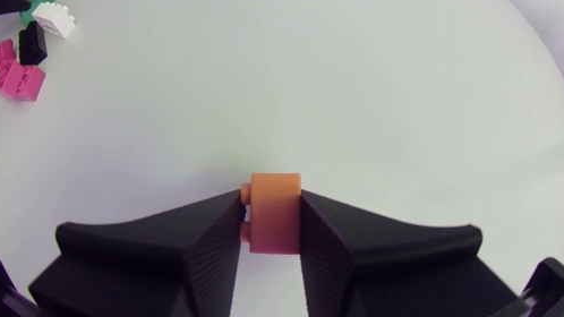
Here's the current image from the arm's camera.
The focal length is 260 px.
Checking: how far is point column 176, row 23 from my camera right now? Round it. 19 cm from the camera.
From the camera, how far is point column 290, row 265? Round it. Depth: 15 cm.
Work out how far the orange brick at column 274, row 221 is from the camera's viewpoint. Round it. Somewhere near 11 cm.
